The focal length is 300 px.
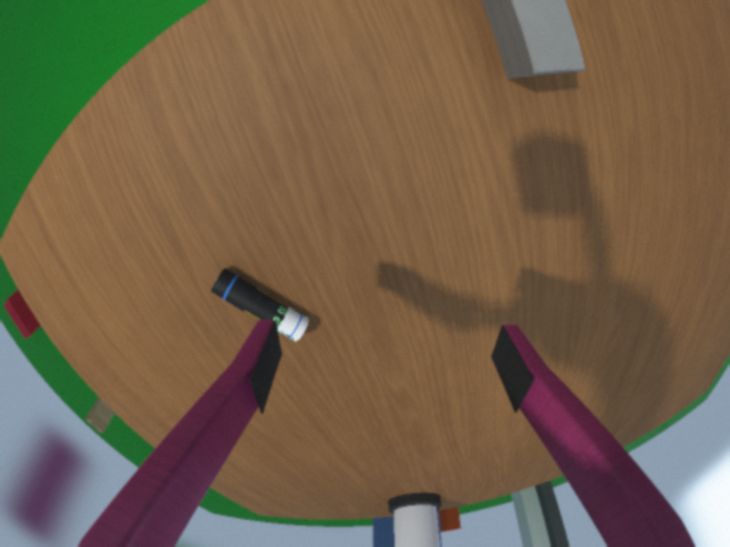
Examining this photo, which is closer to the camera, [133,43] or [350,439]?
[350,439]

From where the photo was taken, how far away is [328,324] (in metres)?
0.203

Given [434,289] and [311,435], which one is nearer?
[434,289]

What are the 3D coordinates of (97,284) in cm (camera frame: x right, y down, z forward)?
(-24.1, 1.0, 19.3)

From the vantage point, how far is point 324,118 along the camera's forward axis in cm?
13.7

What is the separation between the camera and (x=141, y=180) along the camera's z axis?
0.494 feet

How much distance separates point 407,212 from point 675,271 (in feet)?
0.899

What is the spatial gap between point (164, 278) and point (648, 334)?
1.495 ft

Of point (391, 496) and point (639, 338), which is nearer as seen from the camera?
point (639, 338)

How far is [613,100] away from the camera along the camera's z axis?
117mm

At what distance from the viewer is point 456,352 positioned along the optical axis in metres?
0.215

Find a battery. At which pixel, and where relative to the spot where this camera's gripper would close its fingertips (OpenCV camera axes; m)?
(260, 304), offset (-0.074, -0.005, 0.075)

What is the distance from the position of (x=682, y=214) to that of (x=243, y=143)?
1.107 feet

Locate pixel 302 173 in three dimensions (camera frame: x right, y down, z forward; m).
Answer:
(-0.033, -0.054, 0.152)

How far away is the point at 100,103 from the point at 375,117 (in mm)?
187

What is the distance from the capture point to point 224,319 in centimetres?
20.4

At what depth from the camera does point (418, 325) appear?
0.202 m

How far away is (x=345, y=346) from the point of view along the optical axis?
213 mm
